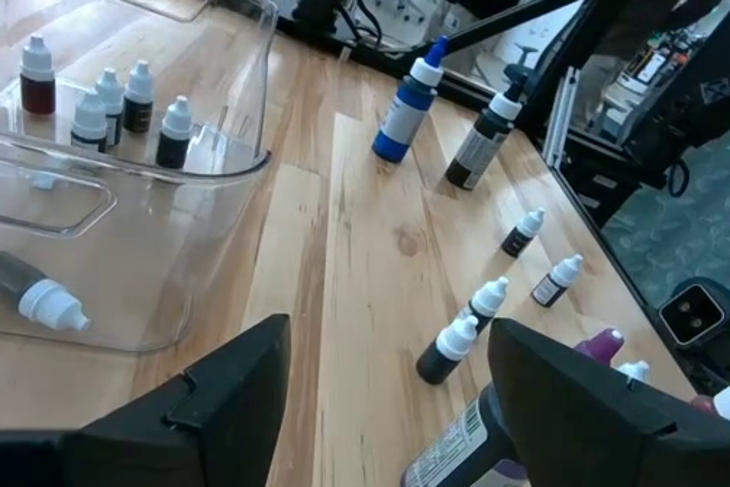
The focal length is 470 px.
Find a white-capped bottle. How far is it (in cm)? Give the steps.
Pixel: (110, 89)
Edges: (105, 68), (120, 138)
Size in pixels = √((120 − 105)² + (138 − 68)²) = 72 px
Real size ≈ 4.6 cm
Depth = focal length × real size ÷ size in pixels = 470 × 4.6 ÷ 72 = 30.0 cm
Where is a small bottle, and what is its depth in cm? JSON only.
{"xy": [448, 350], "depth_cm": 25.3}
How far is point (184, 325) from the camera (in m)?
0.232
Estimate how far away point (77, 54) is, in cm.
38.4
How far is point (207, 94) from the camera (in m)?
0.421
